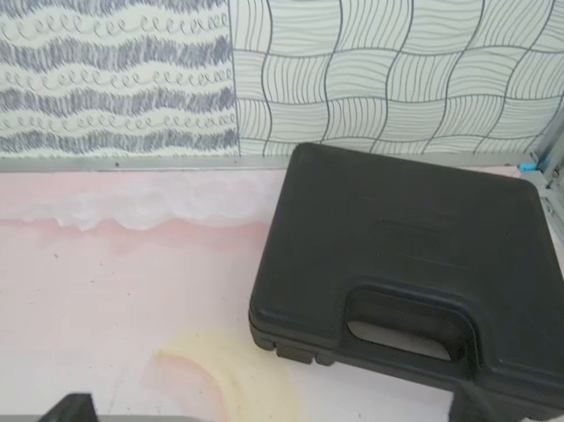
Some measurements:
The lateral correction needed for the black plastic case at (417, 268) is to the right.
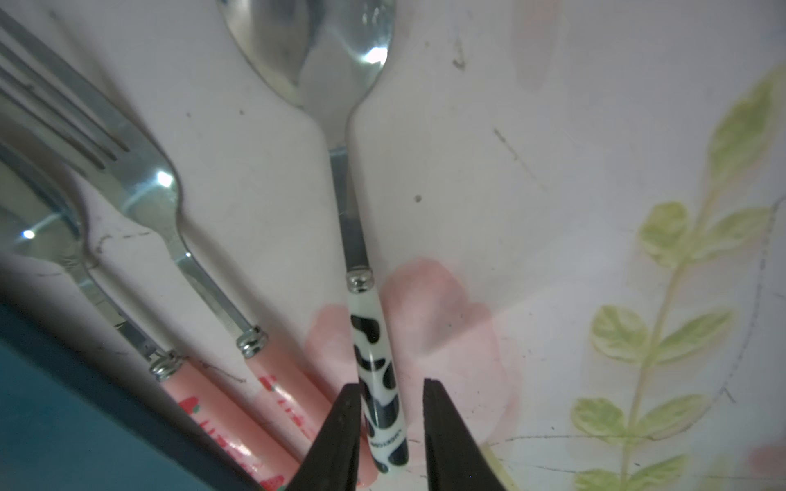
The lateral correction needed for the steel spoon at (355, 238) is to the left.
